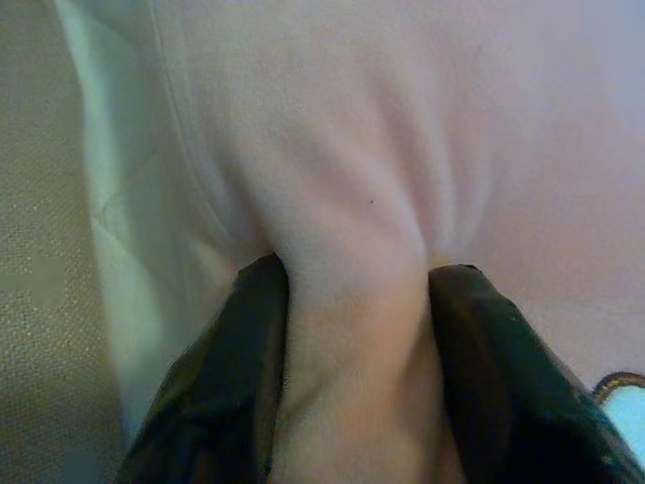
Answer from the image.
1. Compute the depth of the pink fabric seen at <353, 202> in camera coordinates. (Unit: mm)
Its depth is about 84 millimetres.
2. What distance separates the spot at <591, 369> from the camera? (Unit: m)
It's about 0.097 metres away.
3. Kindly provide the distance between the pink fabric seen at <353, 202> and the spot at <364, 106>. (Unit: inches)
0.8 inches or so.
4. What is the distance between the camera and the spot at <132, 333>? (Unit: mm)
Estimated at 127 millimetres.
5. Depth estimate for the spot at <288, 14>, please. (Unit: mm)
Its depth is about 89 millimetres.
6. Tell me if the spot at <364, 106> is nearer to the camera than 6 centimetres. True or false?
false
